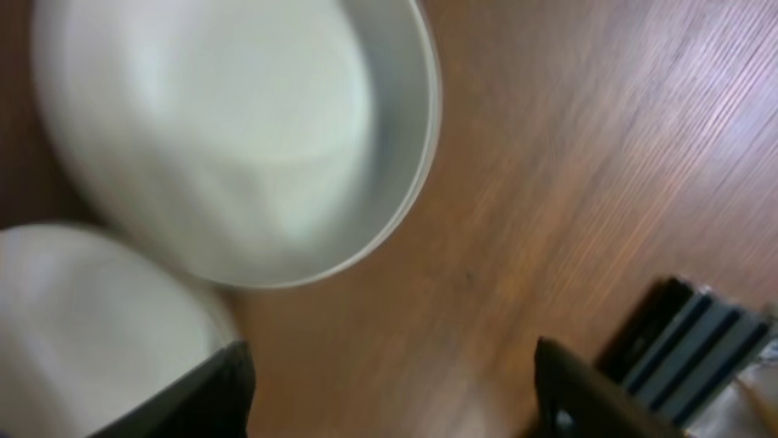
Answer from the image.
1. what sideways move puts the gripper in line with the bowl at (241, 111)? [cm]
left 9.1 cm
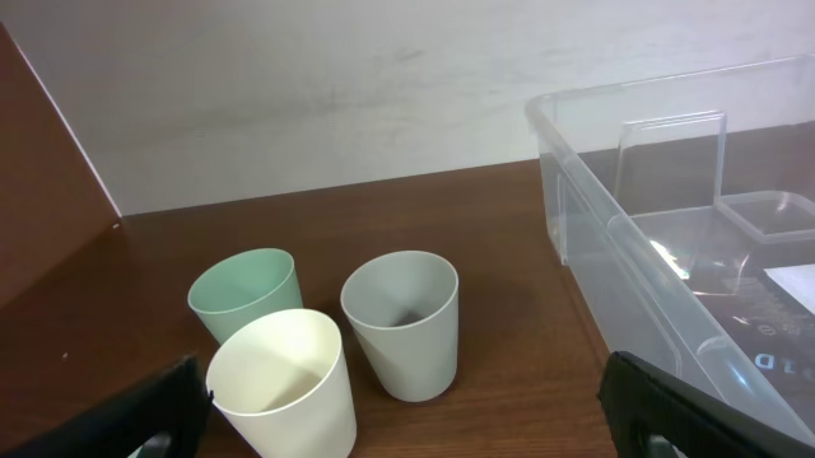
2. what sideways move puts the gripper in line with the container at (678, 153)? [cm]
right 26.0 cm
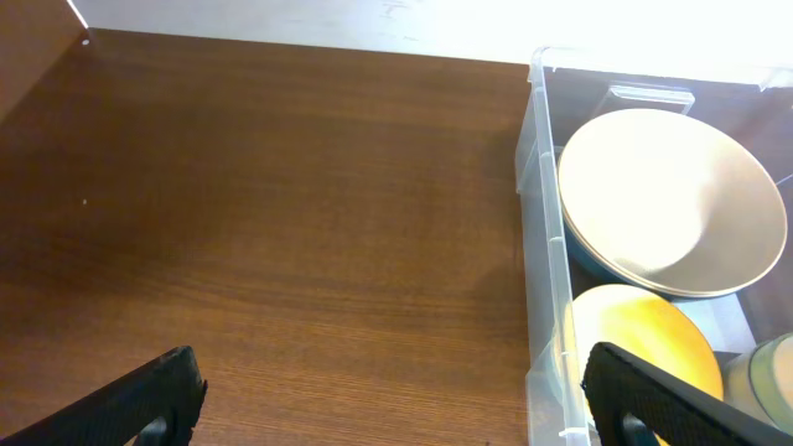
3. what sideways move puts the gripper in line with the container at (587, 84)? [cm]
right 19.5 cm
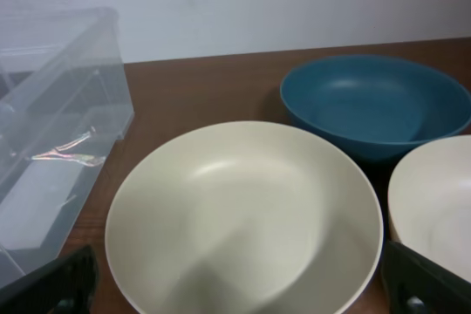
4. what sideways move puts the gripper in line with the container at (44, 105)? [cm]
left 14.2 cm
